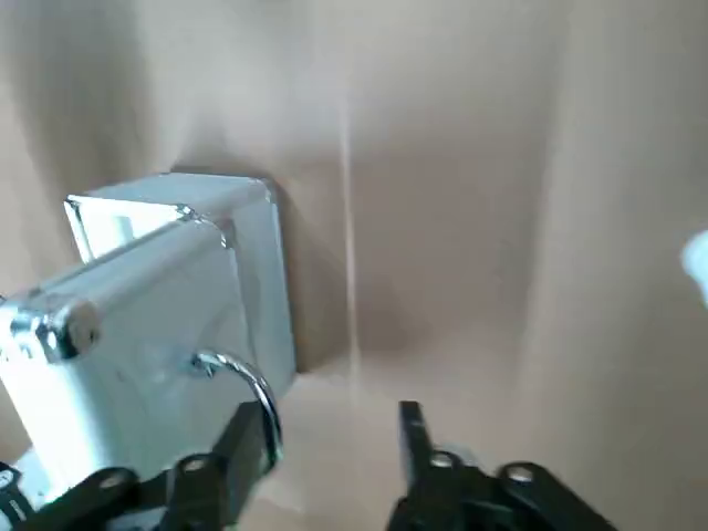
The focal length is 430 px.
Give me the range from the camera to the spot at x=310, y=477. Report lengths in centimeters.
59.2 cm.

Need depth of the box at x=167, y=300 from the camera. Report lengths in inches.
10.6 in.

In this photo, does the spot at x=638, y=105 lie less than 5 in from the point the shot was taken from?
No.

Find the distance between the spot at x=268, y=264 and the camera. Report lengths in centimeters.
42.5 cm.

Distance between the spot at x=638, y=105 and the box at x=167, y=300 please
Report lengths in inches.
13.2 in.

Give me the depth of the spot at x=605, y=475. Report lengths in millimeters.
401 mm.

